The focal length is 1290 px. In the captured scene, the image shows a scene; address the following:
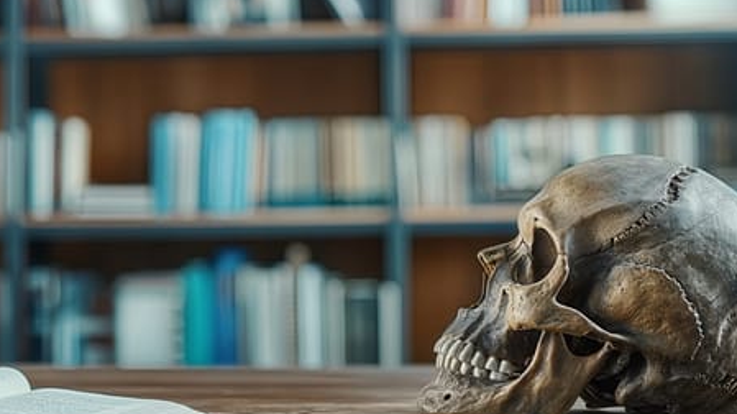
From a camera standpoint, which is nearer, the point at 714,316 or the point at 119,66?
the point at 714,316

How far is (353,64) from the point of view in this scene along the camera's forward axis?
325 cm

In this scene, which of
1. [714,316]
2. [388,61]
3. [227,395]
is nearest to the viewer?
[714,316]

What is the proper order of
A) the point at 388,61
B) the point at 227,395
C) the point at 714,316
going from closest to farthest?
the point at 714,316 → the point at 227,395 → the point at 388,61

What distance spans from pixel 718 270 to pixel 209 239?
7.84ft

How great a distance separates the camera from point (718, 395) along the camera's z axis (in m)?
1.00

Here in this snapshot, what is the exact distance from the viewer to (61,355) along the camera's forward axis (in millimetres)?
3036

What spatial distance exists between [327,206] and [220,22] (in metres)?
0.49

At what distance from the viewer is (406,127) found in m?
2.93

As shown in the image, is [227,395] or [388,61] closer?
[227,395]

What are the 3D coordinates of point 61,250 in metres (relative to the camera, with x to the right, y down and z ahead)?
(-0.78, 0.11, 3.31)

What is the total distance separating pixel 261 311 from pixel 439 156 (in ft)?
1.76

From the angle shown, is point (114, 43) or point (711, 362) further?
point (114, 43)

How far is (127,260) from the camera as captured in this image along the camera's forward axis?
10.8 feet

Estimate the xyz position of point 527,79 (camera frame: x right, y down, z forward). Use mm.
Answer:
(397, -317, 3221)

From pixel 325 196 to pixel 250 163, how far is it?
0.19 m

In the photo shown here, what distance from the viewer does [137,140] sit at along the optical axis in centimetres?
329

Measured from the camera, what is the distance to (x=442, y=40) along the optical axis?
9.73ft

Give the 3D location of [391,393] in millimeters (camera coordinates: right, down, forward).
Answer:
(23, 190, 1319)

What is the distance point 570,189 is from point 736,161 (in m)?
2.00

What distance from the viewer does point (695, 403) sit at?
3.31ft

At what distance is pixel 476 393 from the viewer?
1047 mm

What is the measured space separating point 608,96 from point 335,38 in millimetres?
719
